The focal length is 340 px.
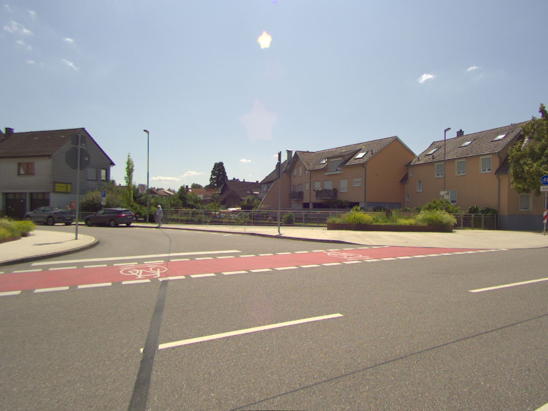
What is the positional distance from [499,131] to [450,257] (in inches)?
1159

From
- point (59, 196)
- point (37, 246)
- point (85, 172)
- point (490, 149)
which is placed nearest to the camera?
point (37, 246)

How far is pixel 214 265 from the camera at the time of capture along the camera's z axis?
26.9 feet

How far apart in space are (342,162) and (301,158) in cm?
918

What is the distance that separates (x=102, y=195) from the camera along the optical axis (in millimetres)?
32467

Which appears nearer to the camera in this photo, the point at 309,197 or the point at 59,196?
the point at 59,196

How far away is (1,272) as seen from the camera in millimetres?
7092

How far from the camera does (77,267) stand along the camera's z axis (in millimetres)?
7791

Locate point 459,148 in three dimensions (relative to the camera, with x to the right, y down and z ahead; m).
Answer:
(19.09, -5.60, 34.83)

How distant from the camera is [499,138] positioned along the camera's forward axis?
3144cm

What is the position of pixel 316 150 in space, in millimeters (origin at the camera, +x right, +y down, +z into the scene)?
(6632, -8043, 51842)

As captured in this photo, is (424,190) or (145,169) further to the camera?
(424,190)

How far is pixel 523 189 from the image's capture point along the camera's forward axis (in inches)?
1050

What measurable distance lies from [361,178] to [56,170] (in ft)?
109

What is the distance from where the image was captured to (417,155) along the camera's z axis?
4044 cm

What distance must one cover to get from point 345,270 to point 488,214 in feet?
90.6

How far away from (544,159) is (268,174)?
4584cm

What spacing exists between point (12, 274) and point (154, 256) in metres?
3.22

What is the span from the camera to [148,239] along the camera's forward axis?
46.2 ft

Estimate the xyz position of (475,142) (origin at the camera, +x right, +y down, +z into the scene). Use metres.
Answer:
(20.09, -5.96, 33.65)

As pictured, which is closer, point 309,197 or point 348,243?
point 348,243

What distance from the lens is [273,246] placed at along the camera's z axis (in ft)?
39.0

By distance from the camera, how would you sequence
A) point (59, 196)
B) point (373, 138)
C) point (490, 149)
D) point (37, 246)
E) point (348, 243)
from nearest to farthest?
1. point (37, 246)
2. point (348, 243)
3. point (490, 149)
4. point (59, 196)
5. point (373, 138)
